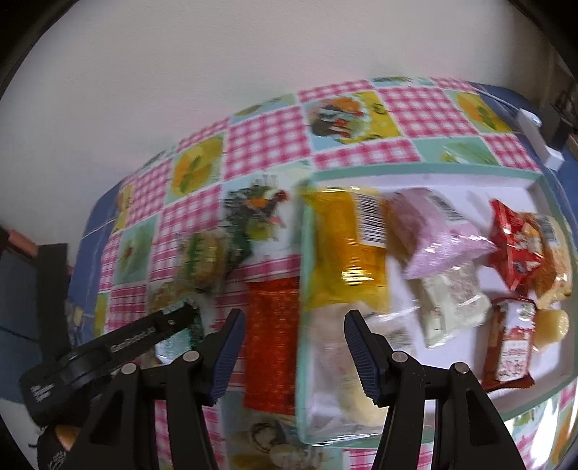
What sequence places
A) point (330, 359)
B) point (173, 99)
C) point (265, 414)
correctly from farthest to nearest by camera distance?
point (173, 99) > point (265, 414) > point (330, 359)

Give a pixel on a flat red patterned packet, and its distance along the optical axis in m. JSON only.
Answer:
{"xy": [273, 336], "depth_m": 0.177}

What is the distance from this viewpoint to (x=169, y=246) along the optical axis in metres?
0.275

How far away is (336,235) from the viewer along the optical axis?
155mm

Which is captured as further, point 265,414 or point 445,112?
point 445,112

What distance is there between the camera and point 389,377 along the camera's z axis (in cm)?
6.3

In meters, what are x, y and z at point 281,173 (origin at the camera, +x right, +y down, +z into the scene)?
(-0.014, -0.097, 0.256)

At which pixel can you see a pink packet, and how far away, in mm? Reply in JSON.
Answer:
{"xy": [441, 239], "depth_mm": 112}

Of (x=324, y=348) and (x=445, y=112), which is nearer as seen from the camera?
(x=324, y=348)

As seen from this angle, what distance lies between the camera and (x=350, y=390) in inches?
4.75

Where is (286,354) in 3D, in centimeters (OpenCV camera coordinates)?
(-0.6, 8.1, 16.8)

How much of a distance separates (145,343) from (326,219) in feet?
0.510

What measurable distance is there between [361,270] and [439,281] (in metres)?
0.066

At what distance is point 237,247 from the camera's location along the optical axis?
196 mm

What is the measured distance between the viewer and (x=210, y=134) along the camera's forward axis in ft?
1.104

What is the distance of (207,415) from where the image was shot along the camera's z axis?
0.566 ft

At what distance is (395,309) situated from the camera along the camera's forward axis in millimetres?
162

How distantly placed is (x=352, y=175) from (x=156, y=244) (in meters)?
0.283

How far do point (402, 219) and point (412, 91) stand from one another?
279 mm

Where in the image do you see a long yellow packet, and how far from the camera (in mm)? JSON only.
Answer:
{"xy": [343, 253], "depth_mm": 147}
